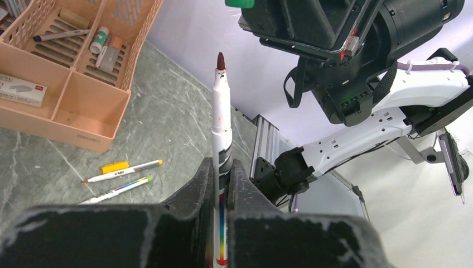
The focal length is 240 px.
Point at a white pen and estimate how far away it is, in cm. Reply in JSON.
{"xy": [153, 164], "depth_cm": 43.6}
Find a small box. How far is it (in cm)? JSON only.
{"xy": [22, 91], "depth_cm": 32.6}
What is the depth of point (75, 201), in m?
0.33
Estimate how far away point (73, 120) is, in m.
0.39
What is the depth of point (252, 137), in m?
0.71
